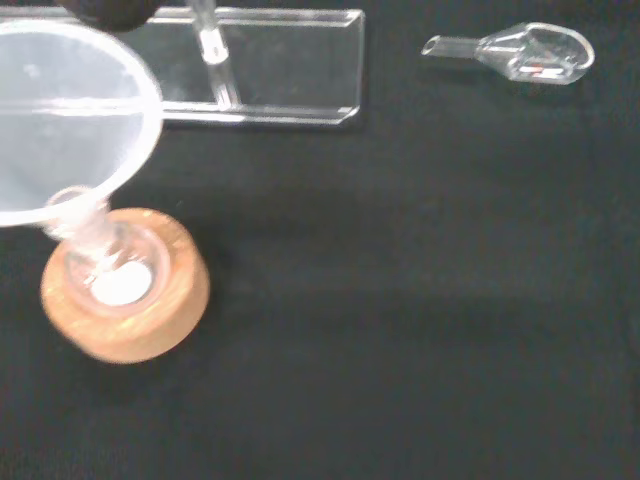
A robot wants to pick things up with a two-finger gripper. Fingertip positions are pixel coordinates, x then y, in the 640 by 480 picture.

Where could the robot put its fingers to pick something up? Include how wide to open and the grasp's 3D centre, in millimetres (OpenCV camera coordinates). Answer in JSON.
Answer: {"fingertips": [[539, 19], [546, 90]], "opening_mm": 66, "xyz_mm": [147, -126, 413]}

